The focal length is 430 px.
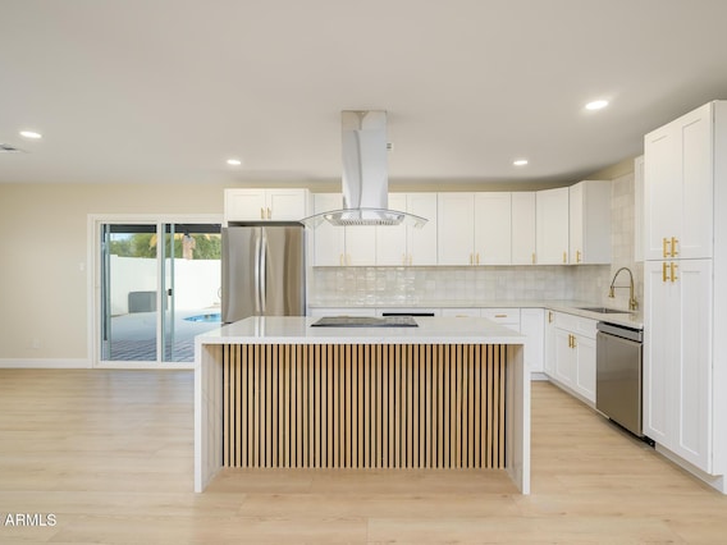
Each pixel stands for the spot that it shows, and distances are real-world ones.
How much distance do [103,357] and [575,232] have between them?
6072 mm

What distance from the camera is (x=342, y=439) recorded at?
110 inches

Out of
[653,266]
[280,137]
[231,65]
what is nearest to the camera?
[231,65]

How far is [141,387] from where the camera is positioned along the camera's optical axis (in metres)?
4.78

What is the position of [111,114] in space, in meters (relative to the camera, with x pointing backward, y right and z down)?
(-3.15, -1.82, -1.14)

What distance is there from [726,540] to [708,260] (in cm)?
141

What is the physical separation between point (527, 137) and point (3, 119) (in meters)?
4.10

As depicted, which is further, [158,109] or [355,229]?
[355,229]

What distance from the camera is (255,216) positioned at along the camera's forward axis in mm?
5048

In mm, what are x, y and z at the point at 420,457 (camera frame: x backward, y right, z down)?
(-2777, 371, 1198)

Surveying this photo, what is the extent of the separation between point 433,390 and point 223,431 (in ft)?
4.59

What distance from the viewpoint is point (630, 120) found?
3172 millimetres

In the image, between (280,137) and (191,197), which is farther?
(191,197)

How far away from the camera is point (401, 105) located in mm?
2918

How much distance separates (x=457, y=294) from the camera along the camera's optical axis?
5.50 m

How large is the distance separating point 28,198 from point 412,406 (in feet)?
19.3

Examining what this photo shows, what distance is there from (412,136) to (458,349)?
184 centimetres

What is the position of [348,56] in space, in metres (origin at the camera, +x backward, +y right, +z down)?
(-2.28, -0.08, -1.14)

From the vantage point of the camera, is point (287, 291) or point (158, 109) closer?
point (158, 109)

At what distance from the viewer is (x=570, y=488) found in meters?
2.48

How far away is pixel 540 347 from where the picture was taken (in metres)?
4.90

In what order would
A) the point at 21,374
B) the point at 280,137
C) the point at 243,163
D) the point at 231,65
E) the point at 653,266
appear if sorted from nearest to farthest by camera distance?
the point at 231,65, the point at 653,266, the point at 280,137, the point at 243,163, the point at 21,374

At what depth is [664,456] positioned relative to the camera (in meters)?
2.87
